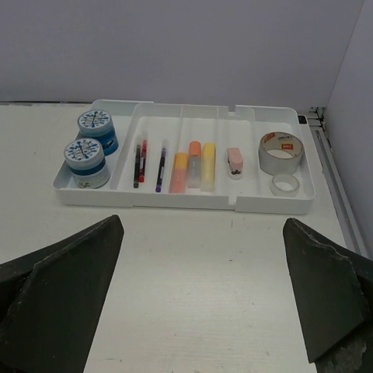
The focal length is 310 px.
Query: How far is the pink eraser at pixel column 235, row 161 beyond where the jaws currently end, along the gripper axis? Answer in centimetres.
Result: 31.8
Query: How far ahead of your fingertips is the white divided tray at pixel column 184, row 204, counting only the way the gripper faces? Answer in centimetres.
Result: 23.5
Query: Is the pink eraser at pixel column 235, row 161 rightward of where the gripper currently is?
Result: yes
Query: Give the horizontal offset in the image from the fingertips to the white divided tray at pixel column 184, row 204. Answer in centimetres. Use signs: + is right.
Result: -4.8
